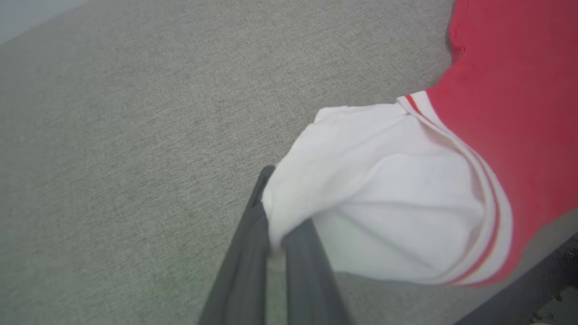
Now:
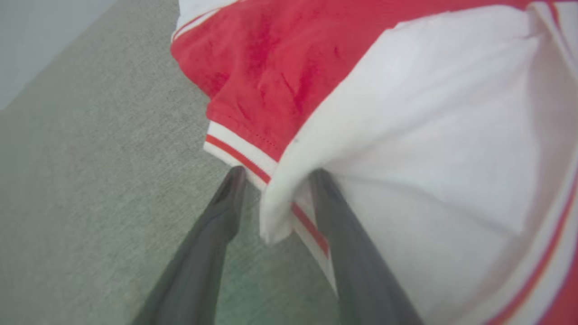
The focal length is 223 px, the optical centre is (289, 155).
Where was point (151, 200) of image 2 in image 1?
[124, 75]
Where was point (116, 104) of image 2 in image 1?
[120, 28]
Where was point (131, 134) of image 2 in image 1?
[124, 44]
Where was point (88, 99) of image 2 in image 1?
[102, 25]
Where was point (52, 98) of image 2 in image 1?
[75, 23]
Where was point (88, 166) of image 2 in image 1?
[89, 58]
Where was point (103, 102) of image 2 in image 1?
[112, 27]
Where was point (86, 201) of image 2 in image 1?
[81, 76]
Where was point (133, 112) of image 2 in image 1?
[130, 33]
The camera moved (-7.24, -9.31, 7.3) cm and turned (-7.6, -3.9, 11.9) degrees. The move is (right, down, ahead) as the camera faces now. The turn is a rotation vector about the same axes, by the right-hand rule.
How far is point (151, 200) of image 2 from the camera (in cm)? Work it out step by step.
In image 1: (124, 75)
Lens distortion: small
With the camera's turn undone = (124, 75) rotated by (7.6, 3.9, -11.9) degrees = (124, 80)
Parallax in y = 80 − 200 = -120 px
Pixels from centre = 80 − 155 = -75 px
Depth = (focal length × move down − pixels from centre × move ahead) ÷ parallax = (223 × (-9.31) − (-75) × 7.3) ÷ (-120) = (-2076.13 − (-547.5)) ÷ (-120) = -1528.63 ÷ (-120) = 12.7 cm
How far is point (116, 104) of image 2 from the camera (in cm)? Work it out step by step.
In image 1: (120, 28)
Lens distortion: too large to triangulate
Estimated depth ≈ 15.7 cm
